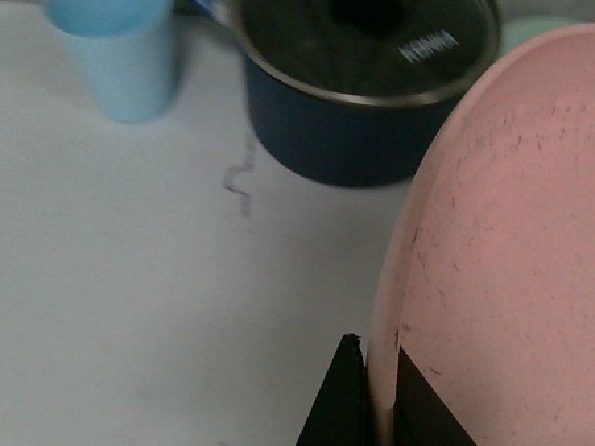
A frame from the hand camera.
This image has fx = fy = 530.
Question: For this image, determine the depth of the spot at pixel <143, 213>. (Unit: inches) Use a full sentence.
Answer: The distance from the camera to the spot at pixel <143, 213> is 13.6 in.

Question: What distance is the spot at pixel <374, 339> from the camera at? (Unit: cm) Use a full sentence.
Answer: In this image, the depth of the spot at pixel <374, 339> is roughly 8.7 cm.

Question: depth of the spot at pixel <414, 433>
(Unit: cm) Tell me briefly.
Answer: The spot at pixel <414, 433> sits 7.2 cm from the camera.

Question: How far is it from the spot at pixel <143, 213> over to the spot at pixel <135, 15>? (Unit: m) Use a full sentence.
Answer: The distance separating the spot at pixel <143, 213> and the spot at pixel <135, 15> is roughly 0.137 m.

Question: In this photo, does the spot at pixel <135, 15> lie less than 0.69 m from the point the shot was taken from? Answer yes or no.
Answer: yes

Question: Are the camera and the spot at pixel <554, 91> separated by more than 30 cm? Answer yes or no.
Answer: no

